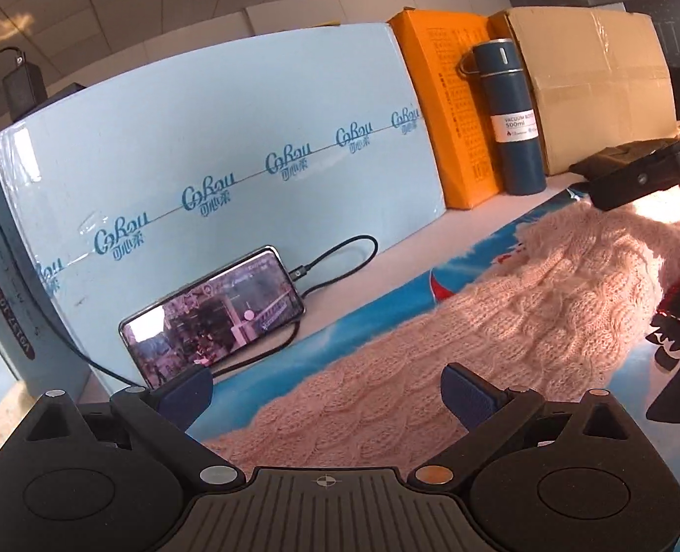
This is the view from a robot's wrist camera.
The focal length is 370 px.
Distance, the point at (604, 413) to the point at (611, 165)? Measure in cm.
44.9 centimeters
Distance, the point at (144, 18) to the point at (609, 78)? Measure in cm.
376.7 centimeters
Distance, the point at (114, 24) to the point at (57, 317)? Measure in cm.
360.7 centimeters
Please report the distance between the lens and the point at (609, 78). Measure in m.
0.449 meters
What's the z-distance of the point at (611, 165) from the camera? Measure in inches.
14.5 inches
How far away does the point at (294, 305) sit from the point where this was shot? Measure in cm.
34.2 centimeters
